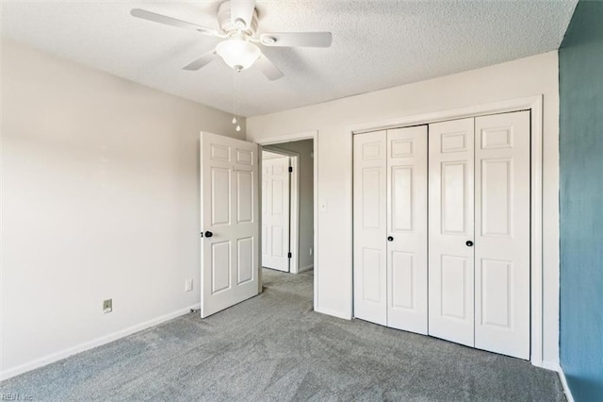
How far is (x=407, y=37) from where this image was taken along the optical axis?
2.02 m

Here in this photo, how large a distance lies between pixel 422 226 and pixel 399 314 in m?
0.91

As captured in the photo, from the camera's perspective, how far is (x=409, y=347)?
2.55 metres

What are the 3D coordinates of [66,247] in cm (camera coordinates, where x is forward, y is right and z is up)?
(235, -187, -37)

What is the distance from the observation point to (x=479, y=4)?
169 cm

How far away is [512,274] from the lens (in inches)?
94.0

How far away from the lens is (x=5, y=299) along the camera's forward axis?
6.77ft

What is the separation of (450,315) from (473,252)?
2.01 ft

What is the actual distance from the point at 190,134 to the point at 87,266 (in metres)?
1.64

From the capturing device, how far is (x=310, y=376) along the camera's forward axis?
6.97 ft

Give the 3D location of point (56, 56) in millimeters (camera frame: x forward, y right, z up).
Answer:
(2293, -1901, 1120)

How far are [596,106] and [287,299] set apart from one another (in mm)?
3285

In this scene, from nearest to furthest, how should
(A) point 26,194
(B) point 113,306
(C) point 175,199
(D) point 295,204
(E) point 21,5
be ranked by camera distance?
(E) point 21,5 < (A) point 26,194 < (B) point 113,306 < (C) point 175,199 < (D) point 295,204

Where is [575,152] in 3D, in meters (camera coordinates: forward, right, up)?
(1.78, 1.65, 0.29)

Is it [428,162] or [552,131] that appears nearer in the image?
[552,131]

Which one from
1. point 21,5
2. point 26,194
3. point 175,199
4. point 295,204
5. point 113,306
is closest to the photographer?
point 21,5

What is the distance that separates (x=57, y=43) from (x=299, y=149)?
3.40 metres

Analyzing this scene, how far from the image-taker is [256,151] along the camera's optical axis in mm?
3852

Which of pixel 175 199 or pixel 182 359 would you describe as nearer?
pixel 182 359

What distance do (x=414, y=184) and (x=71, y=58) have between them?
309 centimetres

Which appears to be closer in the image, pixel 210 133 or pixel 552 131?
pixel 552 131

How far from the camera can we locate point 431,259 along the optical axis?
9.01 ft

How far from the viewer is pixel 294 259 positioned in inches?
199
